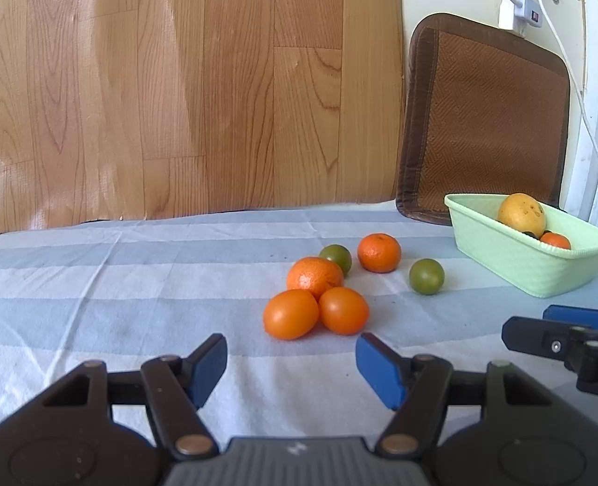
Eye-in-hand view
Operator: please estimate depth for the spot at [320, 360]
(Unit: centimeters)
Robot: Around 19.2 centimeters.
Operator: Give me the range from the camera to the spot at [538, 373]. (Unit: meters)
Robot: Around 0.172 meters.
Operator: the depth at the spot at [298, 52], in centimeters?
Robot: Around 40.4 centimeters.
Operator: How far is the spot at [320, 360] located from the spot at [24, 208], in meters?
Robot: Around 0.475 meters.
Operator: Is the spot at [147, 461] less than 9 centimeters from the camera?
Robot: Yes.
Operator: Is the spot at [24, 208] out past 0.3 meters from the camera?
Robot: Yes.
